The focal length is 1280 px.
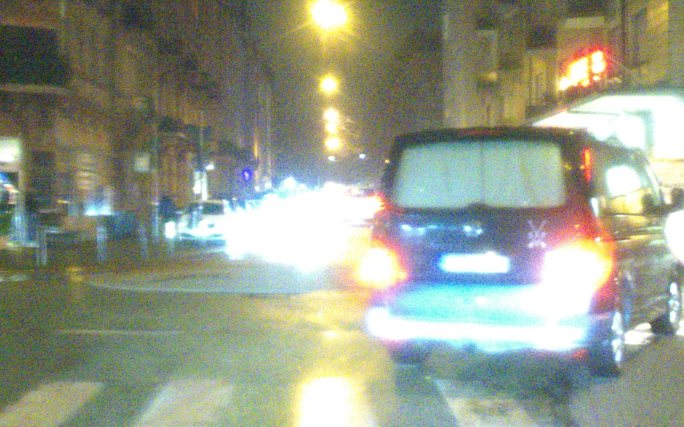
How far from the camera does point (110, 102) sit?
44.2 m

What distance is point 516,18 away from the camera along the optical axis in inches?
2149

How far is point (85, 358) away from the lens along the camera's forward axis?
11474mm

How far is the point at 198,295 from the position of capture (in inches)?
707

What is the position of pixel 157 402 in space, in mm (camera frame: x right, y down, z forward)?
(-1328, 1347, 9213)

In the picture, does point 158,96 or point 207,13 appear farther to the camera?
point 207,13

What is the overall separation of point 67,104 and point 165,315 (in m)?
22.9

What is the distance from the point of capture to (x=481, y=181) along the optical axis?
9409 mm

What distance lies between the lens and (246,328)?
13697 millimetres

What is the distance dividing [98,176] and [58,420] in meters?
37.0

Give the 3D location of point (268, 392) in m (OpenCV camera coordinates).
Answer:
(-0.54, 1.31, 9.42)

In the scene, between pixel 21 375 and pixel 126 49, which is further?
pixel 126 49

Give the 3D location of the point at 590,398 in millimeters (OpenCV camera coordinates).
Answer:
(1785, 1317, 9206)

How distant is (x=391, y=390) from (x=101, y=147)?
34.6 meters

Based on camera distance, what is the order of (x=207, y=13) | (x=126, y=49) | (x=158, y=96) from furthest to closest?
(x=207, y=13)
(x=158, y=96)
(x=126, y=49)

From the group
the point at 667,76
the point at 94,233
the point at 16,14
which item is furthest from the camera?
the point at 94,233

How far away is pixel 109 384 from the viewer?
386 inches

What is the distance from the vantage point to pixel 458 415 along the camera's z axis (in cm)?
886

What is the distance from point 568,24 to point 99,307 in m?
31.5

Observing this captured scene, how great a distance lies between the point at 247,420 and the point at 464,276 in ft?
6.54

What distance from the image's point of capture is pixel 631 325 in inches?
390

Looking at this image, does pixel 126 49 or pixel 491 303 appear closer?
pixel 491 303

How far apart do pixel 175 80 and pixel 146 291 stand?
4384 centimetres
